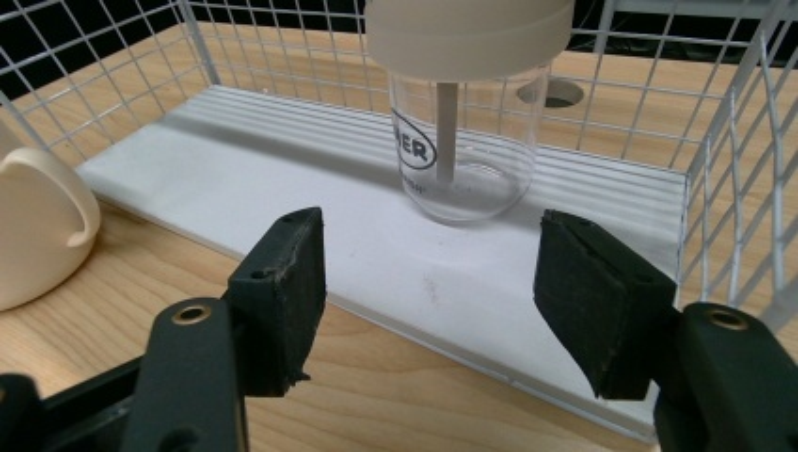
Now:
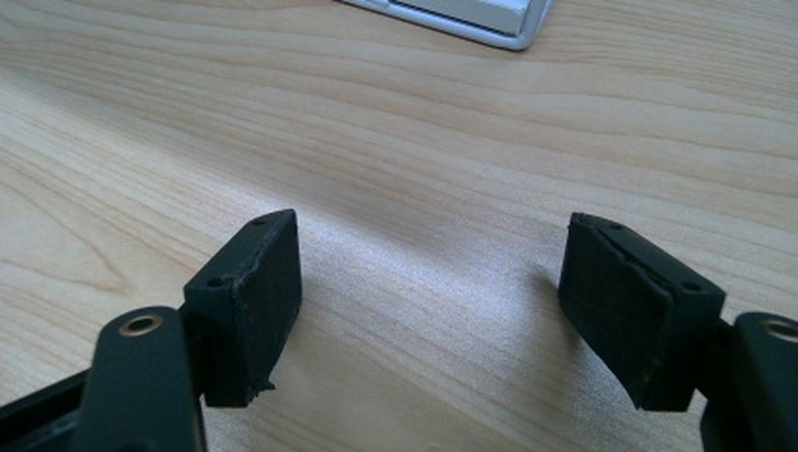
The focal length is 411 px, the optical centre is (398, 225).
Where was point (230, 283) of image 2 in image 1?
on the gripper
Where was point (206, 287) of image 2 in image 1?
on the gripper
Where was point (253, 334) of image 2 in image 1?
on the gripper
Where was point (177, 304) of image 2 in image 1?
on the gripper
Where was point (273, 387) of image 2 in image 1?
on the gripper
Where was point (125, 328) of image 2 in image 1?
on the gripper
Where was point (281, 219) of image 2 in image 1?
on the gripper
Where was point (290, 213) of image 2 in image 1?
on the gripper
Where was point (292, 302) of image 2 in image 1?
on the gripper
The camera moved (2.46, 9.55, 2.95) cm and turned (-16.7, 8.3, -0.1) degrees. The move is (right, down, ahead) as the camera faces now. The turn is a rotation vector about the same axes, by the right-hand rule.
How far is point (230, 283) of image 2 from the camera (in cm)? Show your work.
In image 1: it moves with the camera, so can't triangulate
Depth ~ 6.4 cm
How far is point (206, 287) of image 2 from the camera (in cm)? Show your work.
In image 1: it moves with the camera, so can't triangulate
Depth ~ 6.4 cm
